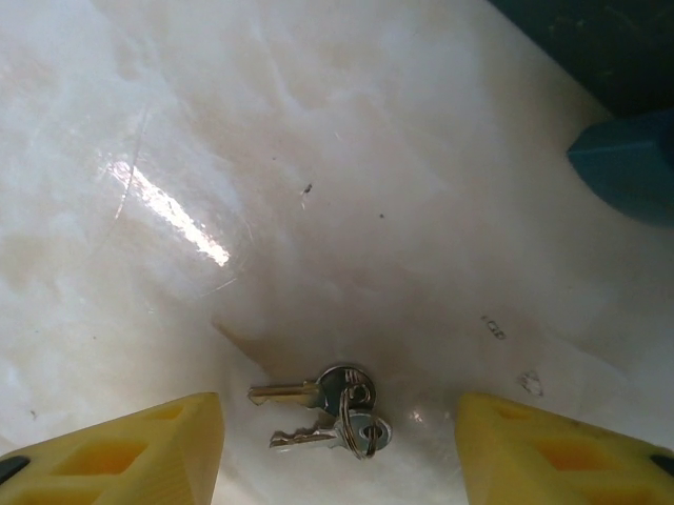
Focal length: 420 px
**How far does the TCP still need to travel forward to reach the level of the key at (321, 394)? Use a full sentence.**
The axial distance from the jaws to the key at (321, 394) is 0.005 m.

